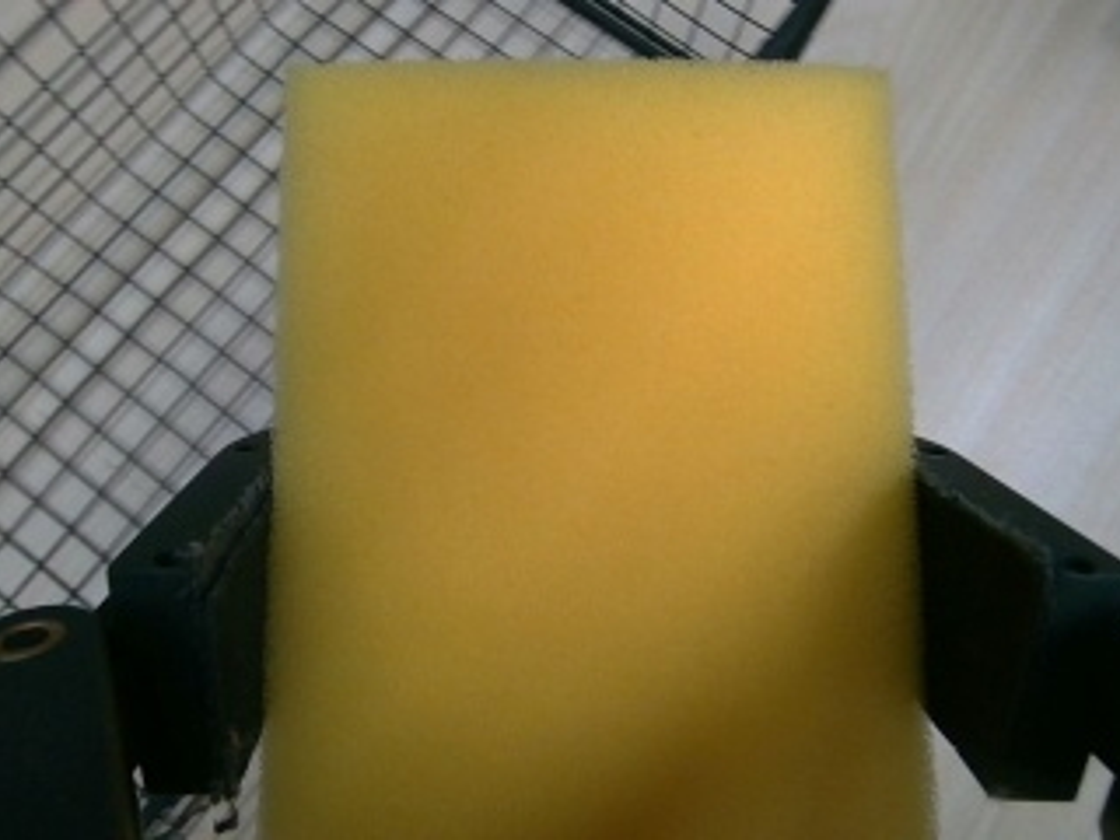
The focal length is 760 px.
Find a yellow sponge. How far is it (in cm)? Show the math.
Position in the image: (596, 645)
Endpoints: (278, 451), (908, 451)
Size in the image = 908 - 278 = 630 px
True size: about 6.6 cm
Distance from the camera = focal length * true size / size in the image = 760 * 6.6 / 630 = 8.0 cm
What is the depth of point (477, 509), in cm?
7.6
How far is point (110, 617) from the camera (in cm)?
6.5
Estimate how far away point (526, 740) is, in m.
0.07
